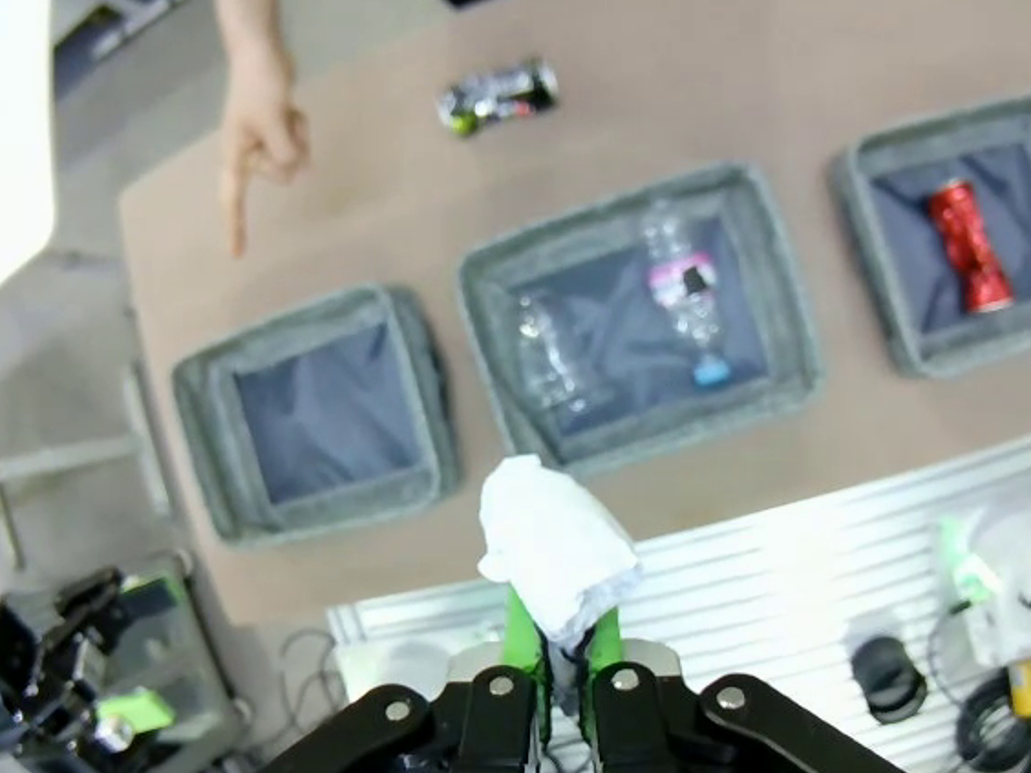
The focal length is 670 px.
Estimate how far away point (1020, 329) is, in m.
0.52
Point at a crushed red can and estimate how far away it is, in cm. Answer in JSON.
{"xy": [986, 289], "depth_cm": 50.4}
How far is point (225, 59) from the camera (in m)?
1.61
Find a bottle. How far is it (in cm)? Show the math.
Position in the image: (682, 276)
Opposite edges: (667, 201), (700, 387)
Apparent size = sqrt((700 - 667)**2 + (387 - 201)**2) = 189 px
Physical size ~ 17.2 cm
Depth = focal length * physical size / apparent size = 670 * 17.2 / 189 = 61.0 cm
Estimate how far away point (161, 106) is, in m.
1.67
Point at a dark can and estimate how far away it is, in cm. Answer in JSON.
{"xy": [520, 92], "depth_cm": 58.4}
